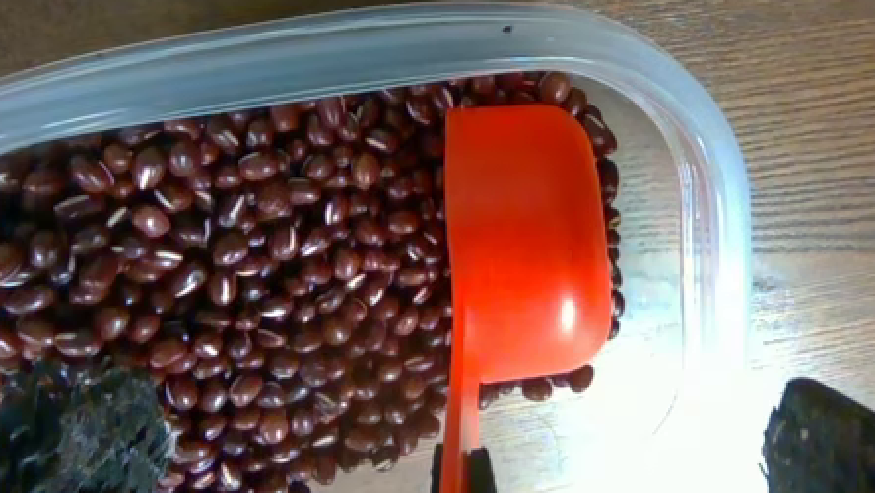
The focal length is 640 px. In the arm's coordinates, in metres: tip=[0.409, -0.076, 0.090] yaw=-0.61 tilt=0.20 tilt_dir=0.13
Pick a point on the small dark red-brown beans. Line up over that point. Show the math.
Small dark red-brown beans: at (223, 271)
Going straight down, the gripper lands at: (440, 256)
Offset right in the picture ≈ -0.045 m
Offset up in the picture ≈ 0.004 m
Picture right, in the arm's axes = (cos(yaw), sin(yaw)) = (cos(-0.61), sin(-0.61)) = (0.820, -0.573)
Picture up, in the arm's axes = (-sin(yaw), cos(yaw)) = (0.573, 0.820)
Move = offset right * picture right + offset up * picture up = -0.045 * (0.820, -0.573) + 0.004 * (0.573, 0.820) = (-0.035, 0.029) m
Target = tip + move = (0.409, -0.076) + (-0.035, 0.029) = (0.374, -0.047) m
Distance to move = sqrt((-0.035)^2 + 0.029^2) = 0.045 m
Lined up already (within 0.02 m)? 0.045 >= 0.02, so no
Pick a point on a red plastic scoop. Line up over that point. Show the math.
Red plastic scoop: at (527, 243)
Going straight down, the gripper lands at: (440, 256)
Offset right in the picture ≈ 0.015 m
Offset up in the picture ≈ 0.012 m
Picture right, in the arm's axes = (cos(yaw), sin(yaw)) = (cos(-0.61), sin(-0.61)) = (0.820, -0.573)
Picture up, in the arm's axes = (-sin(yaw), cos(yaw)) = (0.573, 0.820)
Move = offset right * picture right + offset up * picture up = 0.015 * (0.820, -0.573) + 0.012 * (0.573, 0.820) = (0.019, 0.001) m
Target = tip + move = (0.409, -0.076) + (0.019, 0.001) = (0.428, -0.075) m
Distance to move = sqrt(0.019^2 + 0.001^2) = 0.019 m
Lined up already (within 0.02 m)? 0.019 < 0.02, so yes
